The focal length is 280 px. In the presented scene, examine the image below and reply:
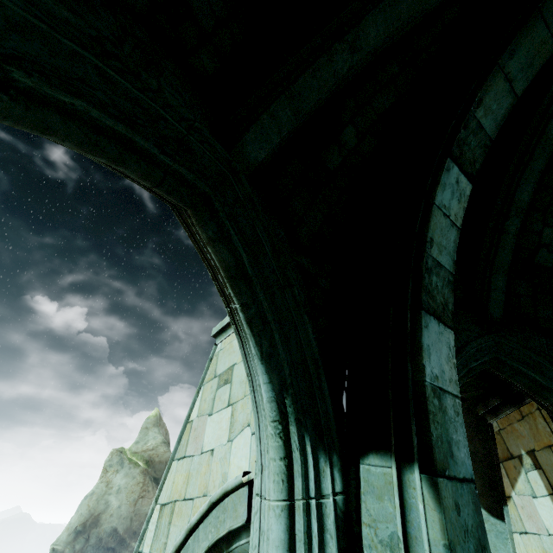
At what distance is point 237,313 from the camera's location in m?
1.82

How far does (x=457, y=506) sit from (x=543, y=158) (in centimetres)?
336

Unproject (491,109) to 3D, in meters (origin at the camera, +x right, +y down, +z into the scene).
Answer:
(1.77, -1.38, 2.28)

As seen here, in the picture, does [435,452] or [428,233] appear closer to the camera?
[435,452]

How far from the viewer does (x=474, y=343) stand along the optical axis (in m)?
2.67

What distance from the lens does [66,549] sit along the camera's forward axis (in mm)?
29844

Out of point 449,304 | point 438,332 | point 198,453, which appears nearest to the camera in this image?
point 438,332

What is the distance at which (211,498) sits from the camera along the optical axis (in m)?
2.37

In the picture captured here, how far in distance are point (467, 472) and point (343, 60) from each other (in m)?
2.69

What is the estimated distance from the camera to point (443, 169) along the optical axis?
215cm

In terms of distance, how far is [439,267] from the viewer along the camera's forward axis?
202 cm

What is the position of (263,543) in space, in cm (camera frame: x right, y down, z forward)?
(-7, 139, 144)

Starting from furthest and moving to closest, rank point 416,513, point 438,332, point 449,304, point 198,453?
point 198,453, point 449,304, point 438,332, point 416,513

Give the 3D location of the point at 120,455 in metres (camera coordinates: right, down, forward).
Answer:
(-21.15, 24.32, 37.50)

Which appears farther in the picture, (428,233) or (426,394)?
(428,233)

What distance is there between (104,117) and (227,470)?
111 inches

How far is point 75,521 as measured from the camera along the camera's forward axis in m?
31.7

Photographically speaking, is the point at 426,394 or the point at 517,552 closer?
the point at 426,394

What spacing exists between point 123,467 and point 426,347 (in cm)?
4774

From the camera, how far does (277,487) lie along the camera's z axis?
1.45 meters

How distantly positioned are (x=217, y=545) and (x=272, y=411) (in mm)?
1532

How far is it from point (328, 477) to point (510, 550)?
5.45 metres

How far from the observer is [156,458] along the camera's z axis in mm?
38750
